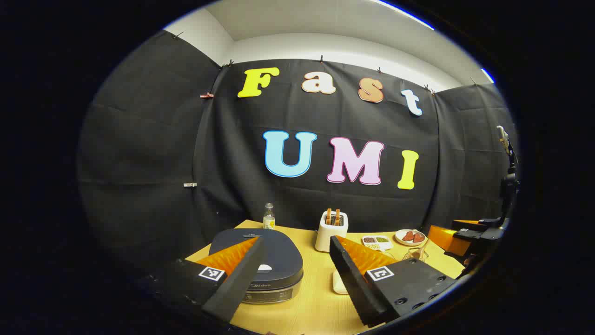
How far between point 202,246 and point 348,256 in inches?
48.78

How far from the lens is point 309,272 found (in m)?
0.427

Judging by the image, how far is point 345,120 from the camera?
0.851 metres

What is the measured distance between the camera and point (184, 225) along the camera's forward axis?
2.401 ft

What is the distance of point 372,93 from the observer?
80.4 cm

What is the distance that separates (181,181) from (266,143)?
662mm

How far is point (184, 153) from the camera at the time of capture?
0.806 metres

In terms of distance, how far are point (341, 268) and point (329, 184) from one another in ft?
2.630

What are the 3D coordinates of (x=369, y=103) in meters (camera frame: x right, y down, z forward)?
(0.486, -0.509, 0.817)

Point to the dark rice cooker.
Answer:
(274,260)

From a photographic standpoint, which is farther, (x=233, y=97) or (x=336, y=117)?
(x=233, y=97)

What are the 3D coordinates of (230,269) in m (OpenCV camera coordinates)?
(-0.048, 0.081, 0.075)

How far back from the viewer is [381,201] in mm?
829

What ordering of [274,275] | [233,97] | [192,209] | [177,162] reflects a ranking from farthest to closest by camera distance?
1. [233,97]
2. [192,209]
3. [177,162]
4. [274,275]

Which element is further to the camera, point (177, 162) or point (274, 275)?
point (177, 162)

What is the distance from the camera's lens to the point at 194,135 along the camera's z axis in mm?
889

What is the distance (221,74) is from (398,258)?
6.433 ft

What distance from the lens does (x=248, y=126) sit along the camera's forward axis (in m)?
0.937
